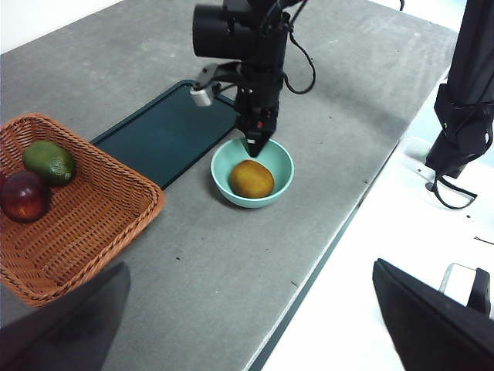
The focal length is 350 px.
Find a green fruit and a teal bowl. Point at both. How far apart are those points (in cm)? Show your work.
Green fruit: pixel (43, 158), depth ≈ 49.2 cm
Teal bowl: pixel (275, 158), depth ≈ 54.3 cm
Gap in the image plane ≈ 32.7 cm
Depth gap = 54.3 − 49.2 = 5.1 cm
Distance = √(gap in the image plane² + depth gap²) = √(32.7² + 5.1²) = 33.1 cm
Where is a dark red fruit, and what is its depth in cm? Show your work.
Location: (25, 192)
Opposite edges: (25, 171), (25, 222)
Span in pixels = 222 − 171 = 51 px
Real span ≈ 6.7 cm
Distance = focal length × real span ÷ span in pixels = 350 × 6.7 ÷ 51 = 46.0 cm
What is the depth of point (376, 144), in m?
0.629
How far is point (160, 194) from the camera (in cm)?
46.1
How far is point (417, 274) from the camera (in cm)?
47.4
